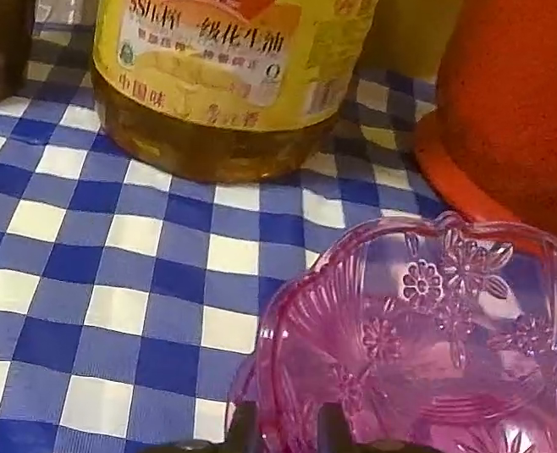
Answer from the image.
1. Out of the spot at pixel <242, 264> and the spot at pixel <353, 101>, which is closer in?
spot at pixel <242, 264>
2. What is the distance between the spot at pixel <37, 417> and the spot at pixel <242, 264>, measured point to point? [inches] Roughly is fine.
6
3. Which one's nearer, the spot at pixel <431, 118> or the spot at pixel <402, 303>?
spot at pixel <402, 303>
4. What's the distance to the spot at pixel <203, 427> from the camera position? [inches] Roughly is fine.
10
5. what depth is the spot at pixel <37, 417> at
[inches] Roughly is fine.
9
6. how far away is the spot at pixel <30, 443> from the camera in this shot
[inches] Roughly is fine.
9
